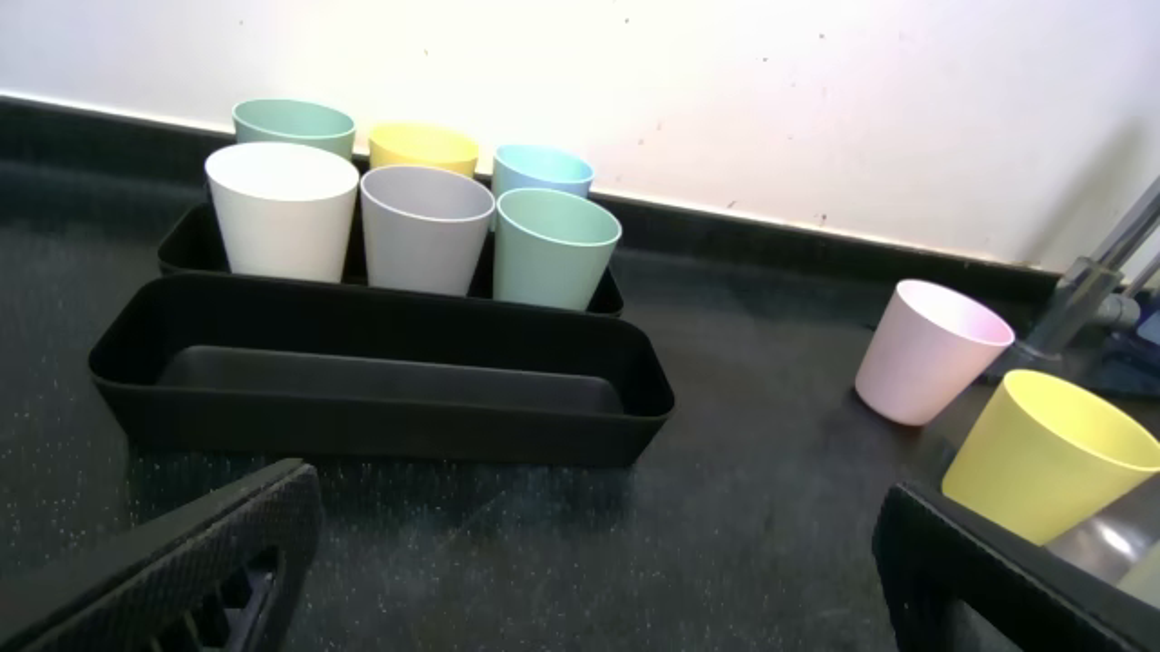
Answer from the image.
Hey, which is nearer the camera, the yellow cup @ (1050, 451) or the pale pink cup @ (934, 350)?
The yellow cup

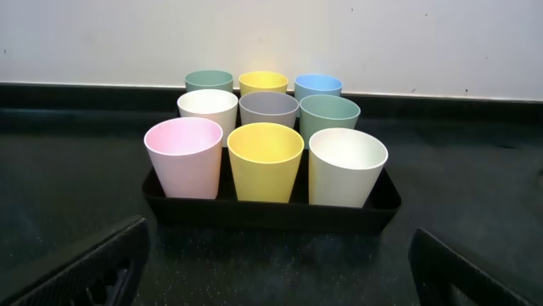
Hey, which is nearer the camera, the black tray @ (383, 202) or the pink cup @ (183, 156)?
The pink cup

